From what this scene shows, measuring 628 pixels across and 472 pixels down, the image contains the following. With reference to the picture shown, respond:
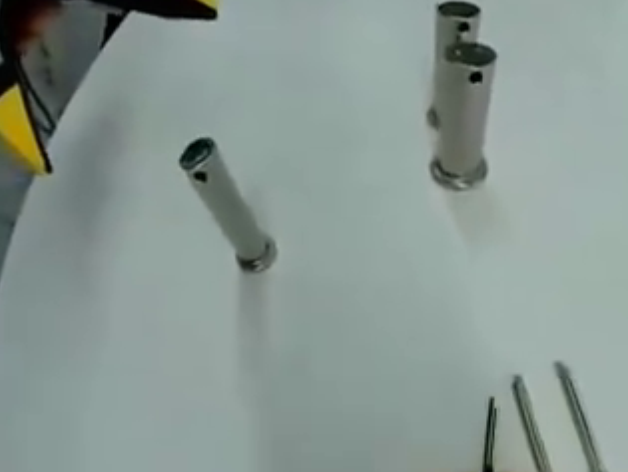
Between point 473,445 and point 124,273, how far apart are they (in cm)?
18.1

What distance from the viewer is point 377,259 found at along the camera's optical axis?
6.70 inches

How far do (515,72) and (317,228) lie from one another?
15.7 cm

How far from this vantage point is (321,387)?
14.6cm

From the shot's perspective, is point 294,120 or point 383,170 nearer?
point 383,170

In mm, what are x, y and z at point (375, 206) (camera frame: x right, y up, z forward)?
(27, 13, 186)

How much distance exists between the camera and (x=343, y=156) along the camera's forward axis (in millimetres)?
209

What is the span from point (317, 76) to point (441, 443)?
22.0 cm

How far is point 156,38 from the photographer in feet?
1.241

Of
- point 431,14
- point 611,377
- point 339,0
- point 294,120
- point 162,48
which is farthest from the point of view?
point 162,48

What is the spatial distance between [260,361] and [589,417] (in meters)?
0.124

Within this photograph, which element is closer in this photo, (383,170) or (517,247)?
(517,247)

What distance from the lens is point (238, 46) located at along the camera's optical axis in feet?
1.022

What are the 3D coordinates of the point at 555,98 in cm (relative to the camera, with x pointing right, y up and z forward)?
(13.1, 8.5, 20.6)

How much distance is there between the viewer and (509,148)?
18.9cm

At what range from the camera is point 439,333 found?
0.146m

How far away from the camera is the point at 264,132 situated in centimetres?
23.6

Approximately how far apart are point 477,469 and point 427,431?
0.85 inches

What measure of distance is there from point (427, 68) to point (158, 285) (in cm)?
19.3

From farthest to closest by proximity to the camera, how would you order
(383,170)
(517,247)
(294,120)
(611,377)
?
(294,120) > (383,170) > (517,247) > (611,377)

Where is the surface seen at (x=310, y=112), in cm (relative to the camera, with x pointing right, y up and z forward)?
(-0.6, 7.0, 23.7)

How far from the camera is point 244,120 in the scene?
0.248 m

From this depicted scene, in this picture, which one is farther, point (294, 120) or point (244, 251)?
point (294, 120)
